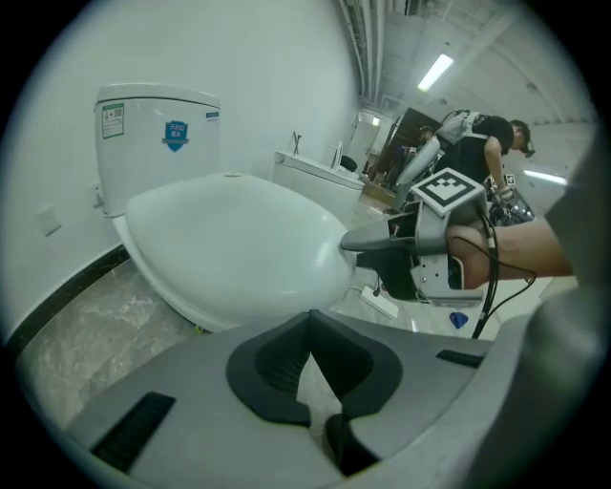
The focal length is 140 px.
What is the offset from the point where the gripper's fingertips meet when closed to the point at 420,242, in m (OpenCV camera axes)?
(0.108, -0.055, 0.016)

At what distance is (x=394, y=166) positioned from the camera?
389.2 cm

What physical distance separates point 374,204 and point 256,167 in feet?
8.407

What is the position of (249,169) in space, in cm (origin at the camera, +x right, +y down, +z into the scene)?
(-47.1, -61.1, 107.6)

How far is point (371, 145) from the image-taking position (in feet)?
12.706

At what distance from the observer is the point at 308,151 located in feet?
6.210

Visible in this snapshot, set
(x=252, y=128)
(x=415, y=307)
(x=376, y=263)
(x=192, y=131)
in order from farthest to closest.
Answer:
(x=252, y=128)
(x=415, y=307)
(x=192, y=131)
(x=376, y=263)

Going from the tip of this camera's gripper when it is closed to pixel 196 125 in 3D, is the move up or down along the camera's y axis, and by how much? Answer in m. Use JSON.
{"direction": "up", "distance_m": 0.362}

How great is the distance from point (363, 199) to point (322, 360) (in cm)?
326.5

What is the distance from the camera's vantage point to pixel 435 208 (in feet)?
0.398

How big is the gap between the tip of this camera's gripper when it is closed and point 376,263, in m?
0.134

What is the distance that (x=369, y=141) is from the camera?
3825 millimetres

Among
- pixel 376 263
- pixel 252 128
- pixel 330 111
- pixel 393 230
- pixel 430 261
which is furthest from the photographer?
pixel 330 111

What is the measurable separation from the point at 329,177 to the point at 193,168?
2.439 ft

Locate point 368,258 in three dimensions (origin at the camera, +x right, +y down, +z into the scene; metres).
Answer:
(0.097, 0.024, 0.218)

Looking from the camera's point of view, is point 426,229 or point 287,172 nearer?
point 426,229

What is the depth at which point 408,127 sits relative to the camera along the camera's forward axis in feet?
9.972

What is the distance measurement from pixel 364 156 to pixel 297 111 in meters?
3.852

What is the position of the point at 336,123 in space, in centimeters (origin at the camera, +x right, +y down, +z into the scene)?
(56.9, -229.5, 228.1)

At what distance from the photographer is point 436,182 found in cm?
14.0

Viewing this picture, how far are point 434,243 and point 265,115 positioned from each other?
1346mm

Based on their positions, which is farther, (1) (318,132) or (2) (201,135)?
(1) (318,132)

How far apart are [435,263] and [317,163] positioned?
1197 mm

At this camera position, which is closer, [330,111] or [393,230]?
[393,230]

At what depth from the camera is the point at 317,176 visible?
88.2cm

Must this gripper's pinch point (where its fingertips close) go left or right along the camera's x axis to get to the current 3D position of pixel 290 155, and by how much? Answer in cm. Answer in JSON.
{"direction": "left", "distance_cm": 12.3}

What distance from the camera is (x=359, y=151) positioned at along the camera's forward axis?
4.110 meters
